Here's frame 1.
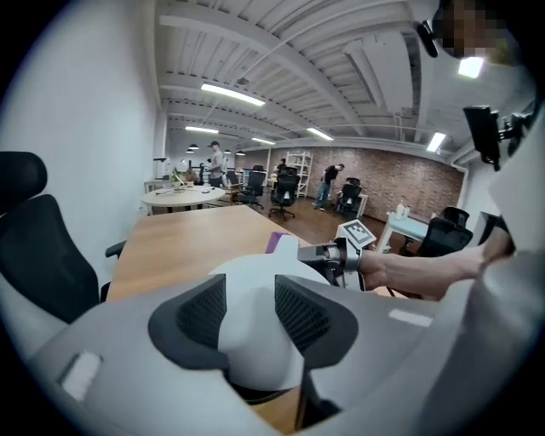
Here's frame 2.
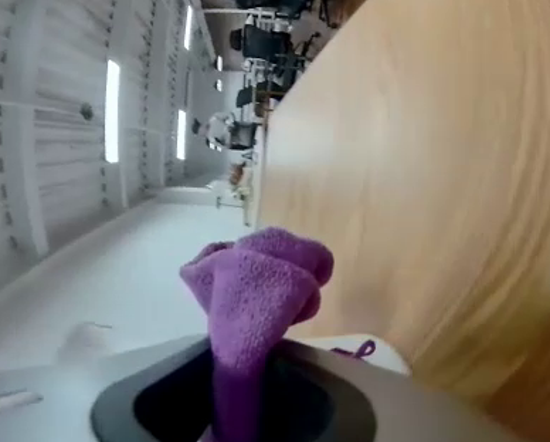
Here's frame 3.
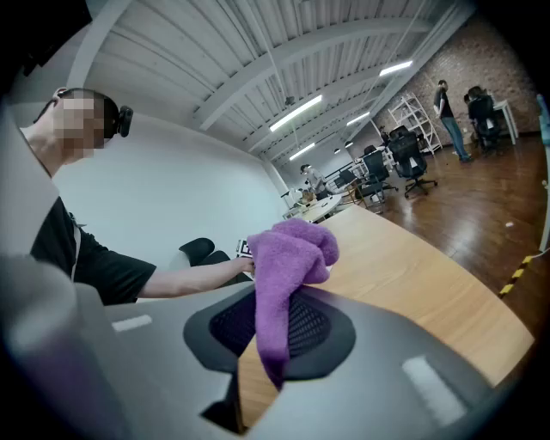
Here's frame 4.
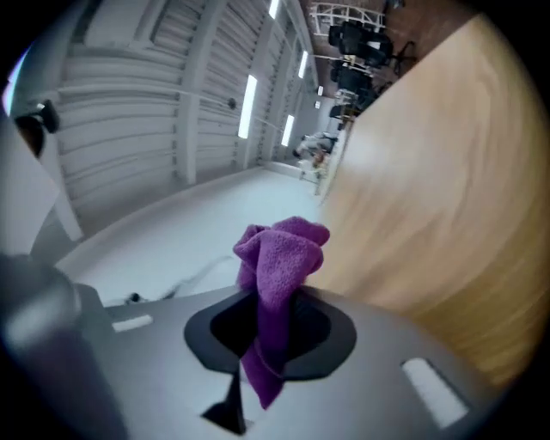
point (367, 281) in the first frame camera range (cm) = 18.0
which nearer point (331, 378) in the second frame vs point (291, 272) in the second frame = point (331, 378) in the second frame
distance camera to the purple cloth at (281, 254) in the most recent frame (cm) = 8.8
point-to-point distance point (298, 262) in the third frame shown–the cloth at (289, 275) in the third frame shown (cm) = 1.1
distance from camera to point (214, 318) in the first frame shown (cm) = 8.1
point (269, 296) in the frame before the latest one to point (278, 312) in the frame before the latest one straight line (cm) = 1.5
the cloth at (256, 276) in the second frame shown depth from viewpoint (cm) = 8.8
